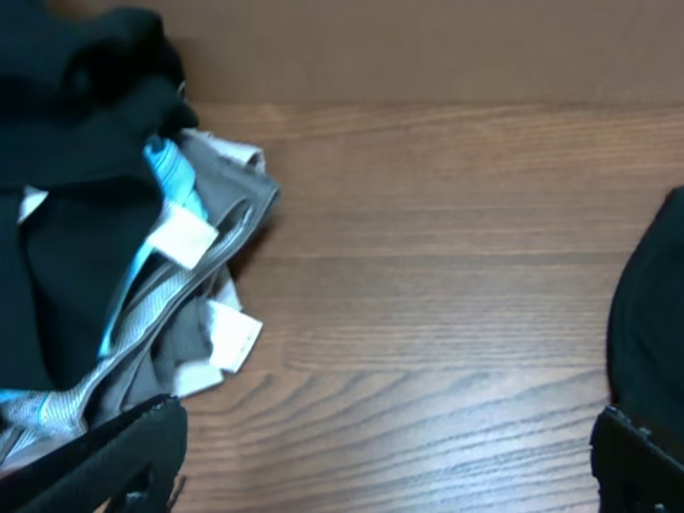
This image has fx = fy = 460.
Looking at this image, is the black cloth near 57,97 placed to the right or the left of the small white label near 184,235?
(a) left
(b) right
(a)
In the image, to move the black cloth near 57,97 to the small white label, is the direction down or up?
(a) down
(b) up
(a)
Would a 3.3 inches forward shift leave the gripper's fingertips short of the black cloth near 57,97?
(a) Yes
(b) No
(a)
